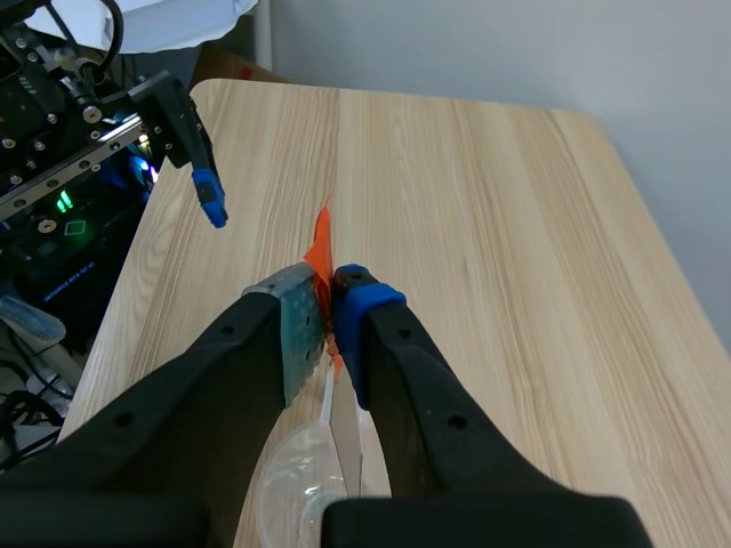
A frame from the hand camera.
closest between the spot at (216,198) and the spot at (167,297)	the spot at (216,198)
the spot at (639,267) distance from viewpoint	50 cm
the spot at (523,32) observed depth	66 cm
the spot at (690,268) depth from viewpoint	73 cm
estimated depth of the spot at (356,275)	12 cm
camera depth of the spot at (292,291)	11 cm
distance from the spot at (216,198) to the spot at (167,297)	22 cm
